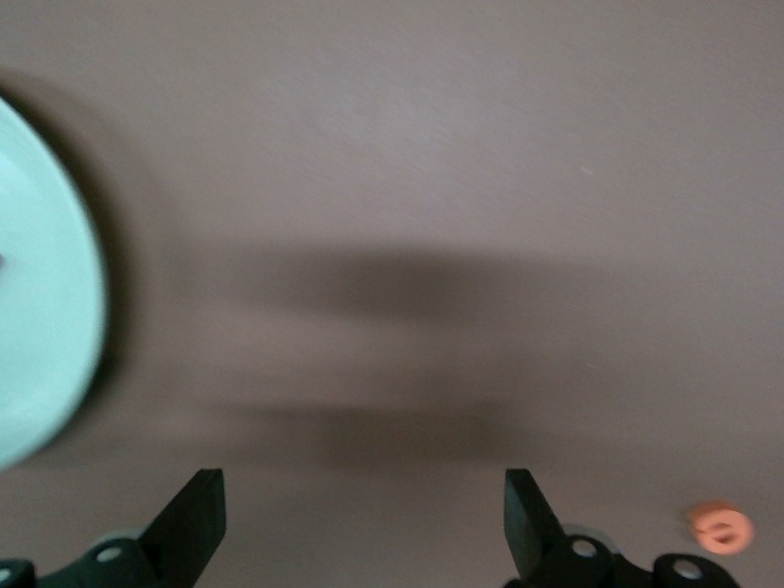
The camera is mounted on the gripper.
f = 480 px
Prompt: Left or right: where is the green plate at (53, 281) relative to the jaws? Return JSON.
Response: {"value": "left"}

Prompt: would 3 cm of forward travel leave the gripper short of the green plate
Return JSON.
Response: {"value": true}

